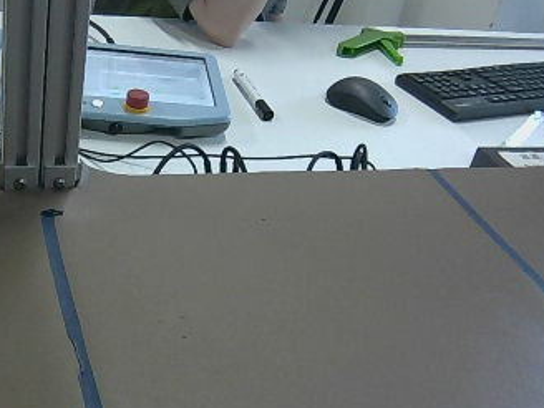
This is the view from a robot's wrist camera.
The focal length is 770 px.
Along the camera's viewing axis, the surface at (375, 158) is 106.0 cm out.
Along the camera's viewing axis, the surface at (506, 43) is 160.0 cm out.
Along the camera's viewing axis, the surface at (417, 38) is 151.7 cm out.
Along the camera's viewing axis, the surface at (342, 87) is 117.7 cm out.
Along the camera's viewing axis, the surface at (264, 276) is 60.6 cm out.
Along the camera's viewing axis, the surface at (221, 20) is 129.6 cm out.
